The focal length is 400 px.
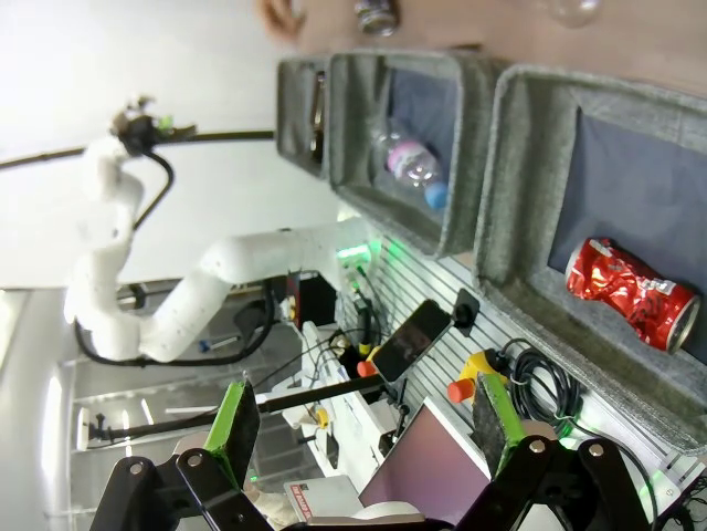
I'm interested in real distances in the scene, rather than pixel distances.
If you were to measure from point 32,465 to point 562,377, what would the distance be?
3224 millimetres

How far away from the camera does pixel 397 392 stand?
981 mm

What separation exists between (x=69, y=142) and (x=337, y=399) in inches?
50.39

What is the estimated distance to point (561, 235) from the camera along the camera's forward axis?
363mm

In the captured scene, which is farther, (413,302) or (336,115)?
(413,302)

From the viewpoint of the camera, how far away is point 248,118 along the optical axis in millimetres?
1350

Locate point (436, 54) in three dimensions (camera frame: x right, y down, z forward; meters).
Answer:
(0.083, -0.220, 0.358)

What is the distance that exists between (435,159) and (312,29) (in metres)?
0.559

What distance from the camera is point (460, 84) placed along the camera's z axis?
1.093ft

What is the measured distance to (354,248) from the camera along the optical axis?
993 mm

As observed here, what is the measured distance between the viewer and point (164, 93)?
116.0cm

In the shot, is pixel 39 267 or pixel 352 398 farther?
pixel 39 267

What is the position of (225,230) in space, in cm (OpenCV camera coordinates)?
(-56.6, -19.0, 171.0)

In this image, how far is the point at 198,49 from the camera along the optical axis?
43.13 inches

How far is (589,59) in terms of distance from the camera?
29.1cm

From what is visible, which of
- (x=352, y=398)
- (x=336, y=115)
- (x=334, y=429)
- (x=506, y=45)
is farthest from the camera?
(x=334, y=429)

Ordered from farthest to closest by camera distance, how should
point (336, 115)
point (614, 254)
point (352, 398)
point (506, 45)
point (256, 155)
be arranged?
1. point (256, 155)
2. point (352, 398)
3. point (336, 115)
4. point (506, 45)
5. point (614, 254)

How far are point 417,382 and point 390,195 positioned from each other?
484mm

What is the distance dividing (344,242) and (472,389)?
50.0cm

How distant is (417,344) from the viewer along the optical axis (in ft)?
2.266

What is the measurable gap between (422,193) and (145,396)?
3520 millimetres

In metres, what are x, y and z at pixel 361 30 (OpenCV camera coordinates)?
(0.014, -0.432, 0.627)
